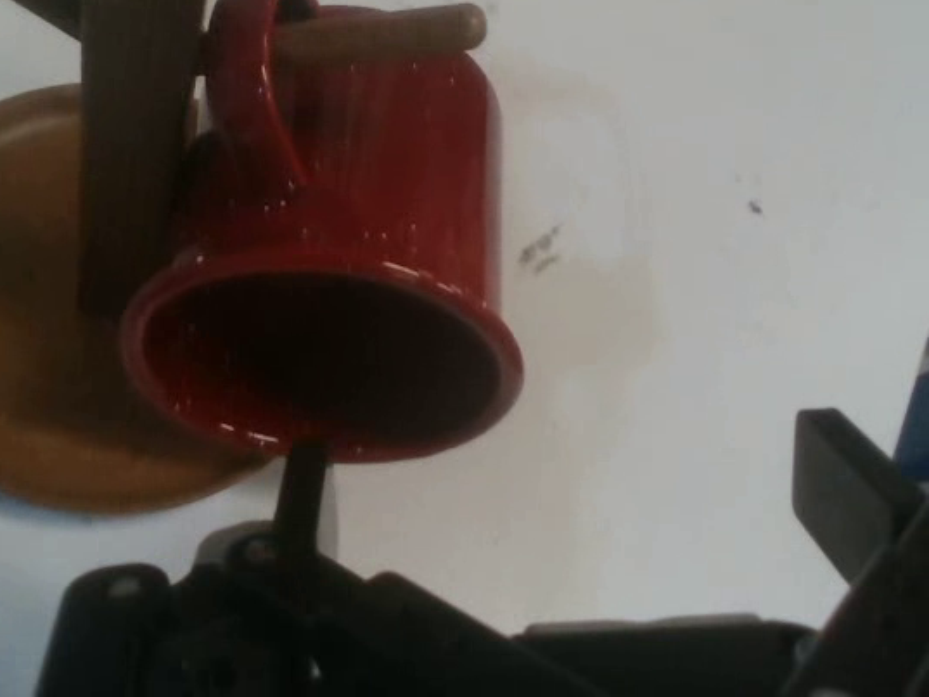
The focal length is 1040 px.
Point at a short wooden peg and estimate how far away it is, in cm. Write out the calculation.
Position in the image: (402, 31)
Edge pixels: (273, 45), (485, 27)
Span in the image = sqrt((485 - 273)^2 + (45 - 27)^2) = 213 px
True span ≈ 4.5 cm
Depth = focal length * true span / span in the image = 1040 * 4.5 / 213 = 22.0 cm
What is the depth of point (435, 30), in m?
0.212
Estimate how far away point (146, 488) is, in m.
0.306
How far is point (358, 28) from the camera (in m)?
0.218
